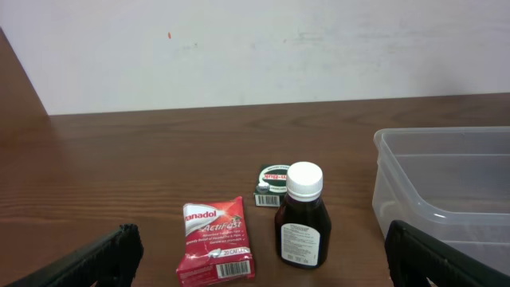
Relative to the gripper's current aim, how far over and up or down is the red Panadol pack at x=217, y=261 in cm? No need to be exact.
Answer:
Left: 4 cm, down: 13 cm
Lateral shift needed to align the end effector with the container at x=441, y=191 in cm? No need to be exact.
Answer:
Right: 23 cm
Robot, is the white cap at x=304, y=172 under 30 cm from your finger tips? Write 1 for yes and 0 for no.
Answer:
1
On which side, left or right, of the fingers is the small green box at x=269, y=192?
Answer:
Right
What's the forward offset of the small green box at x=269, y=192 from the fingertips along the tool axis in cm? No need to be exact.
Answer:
19 cm
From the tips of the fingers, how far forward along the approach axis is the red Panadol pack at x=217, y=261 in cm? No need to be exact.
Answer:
9 cm
